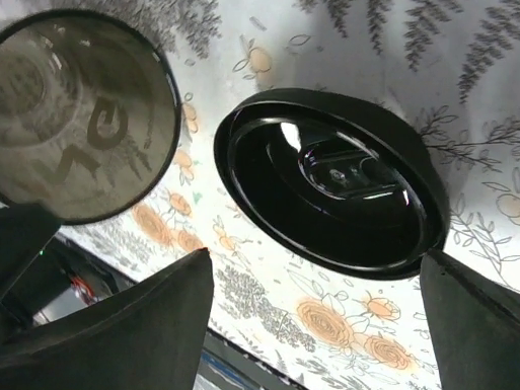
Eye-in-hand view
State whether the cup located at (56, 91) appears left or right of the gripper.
left
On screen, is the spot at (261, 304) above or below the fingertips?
below
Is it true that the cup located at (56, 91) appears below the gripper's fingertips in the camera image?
no
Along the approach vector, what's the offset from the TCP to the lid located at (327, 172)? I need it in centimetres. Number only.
3.1
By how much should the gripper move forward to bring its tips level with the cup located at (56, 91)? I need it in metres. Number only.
0.068
